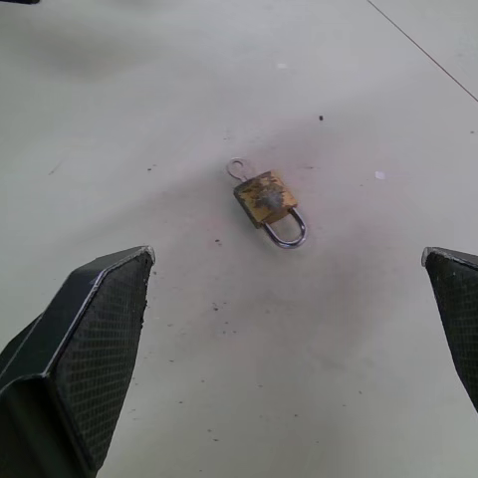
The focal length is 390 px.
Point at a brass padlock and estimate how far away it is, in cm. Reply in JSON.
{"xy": [261, 194], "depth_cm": 18.3}
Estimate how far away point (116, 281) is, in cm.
7.8
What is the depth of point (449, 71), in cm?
25.3
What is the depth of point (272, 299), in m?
0.166
